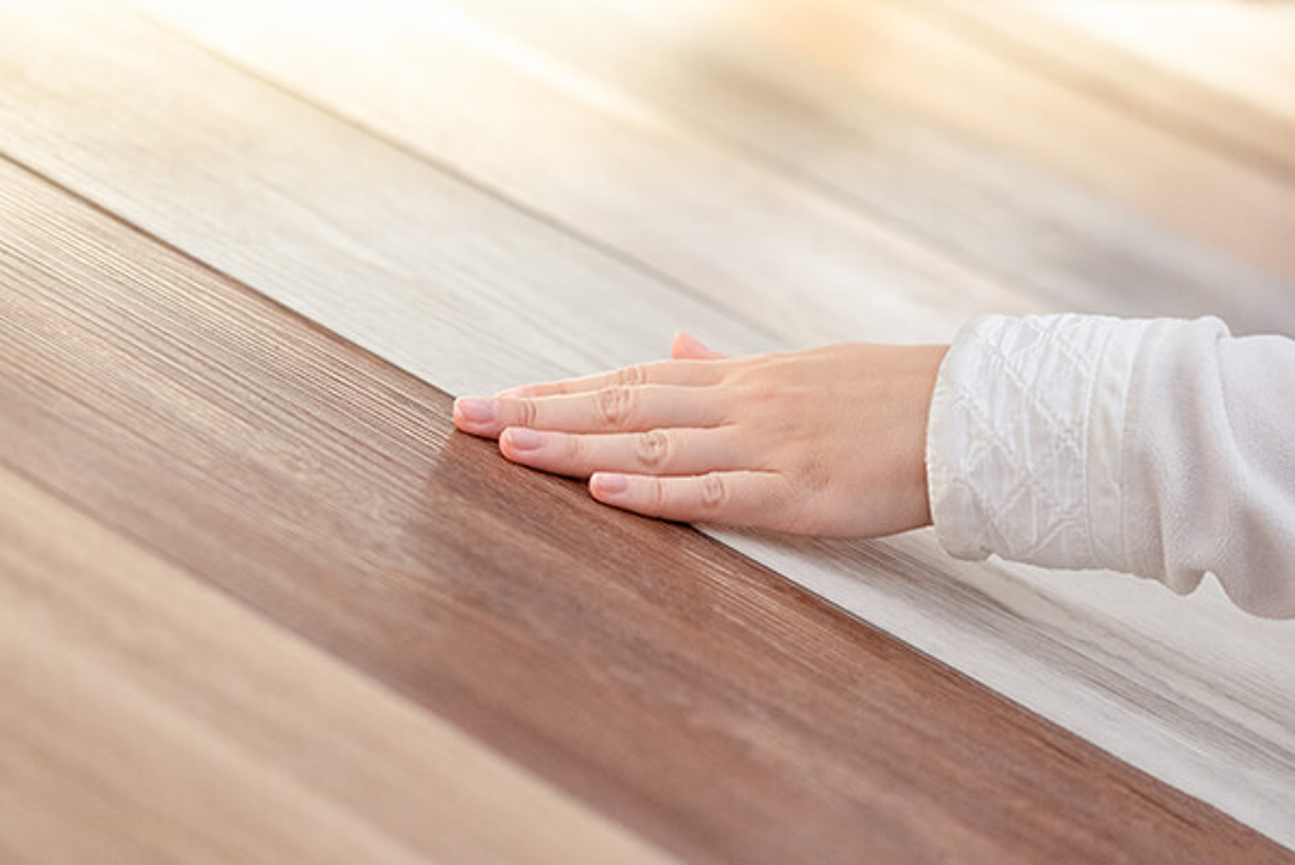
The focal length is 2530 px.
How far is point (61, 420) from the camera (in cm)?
81.1
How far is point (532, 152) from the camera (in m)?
1.217
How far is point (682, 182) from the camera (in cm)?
125.6
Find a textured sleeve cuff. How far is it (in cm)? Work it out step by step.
Location: (1032, 440)
Edges: (1019, 561), (1049, 316)
Span in the image = √((1049 − 1019)² + (561 − 316)²) = 247 px
True span ≈ 9.0 cm
Depth = focal length × true span ÷ span in the image = 2530 × 9.0 ÷ 247 = 92.2 cm
